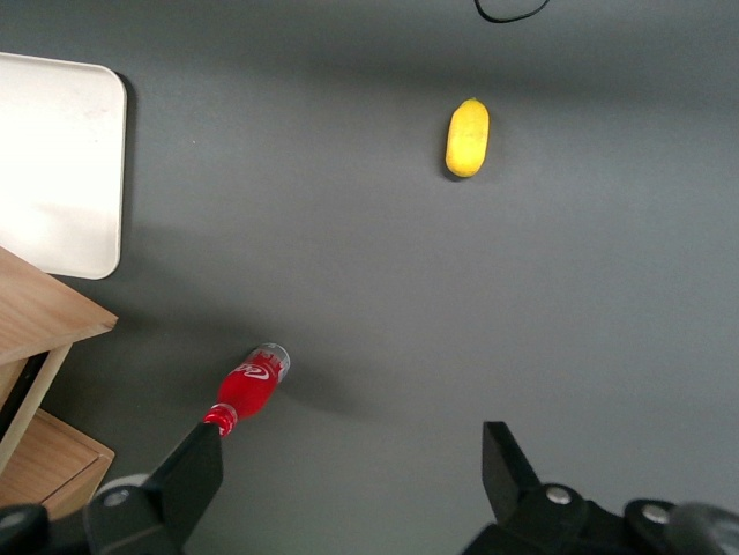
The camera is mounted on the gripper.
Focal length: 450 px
The small red bottle at 248,391 and the cream tray at 58,162 are 0.40 meters apart.
A straight line from the point at 84,323 to the yellow lemon at 468,137 would be 0.43 meters long.
The vector from the point at 7,441 to the point at 604,147 has a length of 0.70 meters.
A string stretched from the point at 704,471 to the point at 283,138 would measure 0.73 meters.
The point at 509,317 lies at a distance from the point at 699,215 of about 0.27 meters.
The small red bottle at 248,391 has a depth from the camera of 0.47 meters.
The z-distance from the camera to the cream tray at 58,162 is 0.57 meters.
